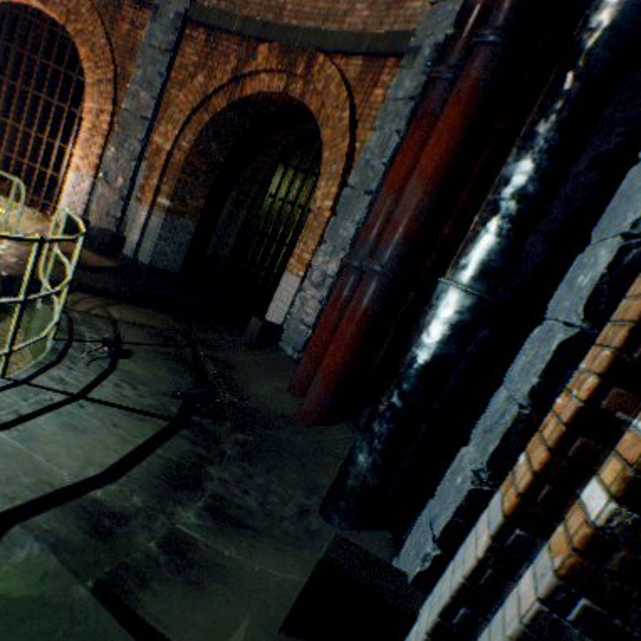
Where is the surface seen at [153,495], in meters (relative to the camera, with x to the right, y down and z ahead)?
(-1.18, 1.24, 3.51)

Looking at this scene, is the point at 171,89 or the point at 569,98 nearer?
the point at 569,98

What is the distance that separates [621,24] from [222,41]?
27.5 ft

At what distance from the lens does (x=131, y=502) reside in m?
3.30

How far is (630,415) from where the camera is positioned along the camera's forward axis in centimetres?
186

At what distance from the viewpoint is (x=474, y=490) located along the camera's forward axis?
2473 mm

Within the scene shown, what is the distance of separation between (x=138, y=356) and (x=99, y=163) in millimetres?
6182

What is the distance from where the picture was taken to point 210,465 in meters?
4.36

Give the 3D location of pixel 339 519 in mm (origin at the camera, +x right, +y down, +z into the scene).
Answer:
(127, 1429, 3718)

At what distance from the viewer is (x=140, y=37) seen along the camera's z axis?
10.6 m

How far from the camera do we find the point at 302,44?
9.42m

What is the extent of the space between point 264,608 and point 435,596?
94 centimetres

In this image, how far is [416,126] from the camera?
251 inches

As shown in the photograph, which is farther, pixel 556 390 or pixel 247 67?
pixel 247 67

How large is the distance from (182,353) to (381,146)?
3767 mm

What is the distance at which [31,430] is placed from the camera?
3.57m

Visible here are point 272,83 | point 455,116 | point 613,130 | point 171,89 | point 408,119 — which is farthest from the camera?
point 171,89

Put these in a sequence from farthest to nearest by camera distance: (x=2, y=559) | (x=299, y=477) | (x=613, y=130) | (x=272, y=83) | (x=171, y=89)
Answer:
(x=171, y=89)
(x=272, y=83)
(x=299, y=477)
(x=613, y=130)
(x=2, y=559)

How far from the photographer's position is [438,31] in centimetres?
747

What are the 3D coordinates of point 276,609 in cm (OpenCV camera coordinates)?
(-23, 152, 262)

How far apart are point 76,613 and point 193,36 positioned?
10501 mm

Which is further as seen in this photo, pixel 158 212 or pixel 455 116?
pixel 158 212

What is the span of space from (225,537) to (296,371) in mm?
3616
